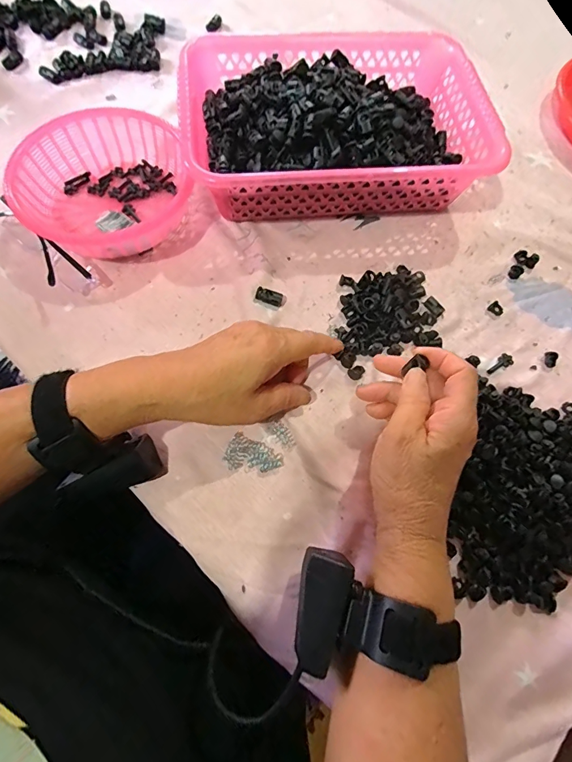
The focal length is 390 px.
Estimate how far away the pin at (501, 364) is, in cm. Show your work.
Endpoints: (486, 370), (512, 357)
Physical size ≈ 2.7 cm
Size in pixels = √((512 - 486)² + (370 - 357)²) = 29 px
Depth = focal length · physical size / size in pixels = 390 · 2.7 / 29 = 36.3 cm
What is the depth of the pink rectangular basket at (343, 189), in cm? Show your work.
Endpoints: (178, 127), (503, 127)
Physical size ≈ 34.9 cm
Size in pixels = 503 - 178 = 325 px
Depth = focal length · physical size / size in pixels = 390 · 34.9 / 325 = 41.9 cm
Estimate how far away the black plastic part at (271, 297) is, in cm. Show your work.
Endpoints: (255, 292), (284, 302)
Physical size ≈ 3.0 cm
Size in pixels = √((284 - 255)² + (302 - 292)²) = 31 px
Depth = focal length · physical size / size in pixels = 390 · 3.0 / 31 = 37.7 cm
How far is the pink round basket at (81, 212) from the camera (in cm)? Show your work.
Endpoints: (3, 183), (192, 183)
Physical size ≈ 18.9 cm
Size in pixels = 192 - 3 = 189 px
Depth = focal length · physical size / size in pixels = 390 · 18.9 / 189 = 39.0 cm
